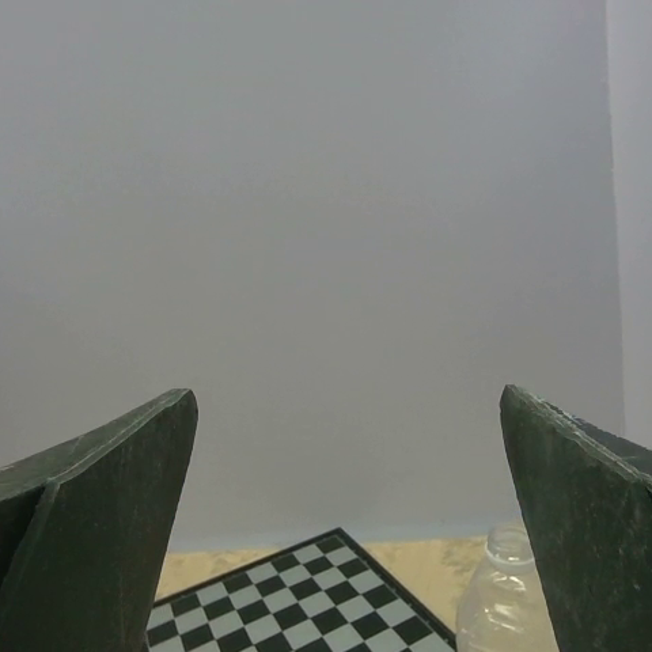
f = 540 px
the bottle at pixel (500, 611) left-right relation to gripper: Right
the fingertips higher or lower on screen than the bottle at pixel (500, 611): Higher
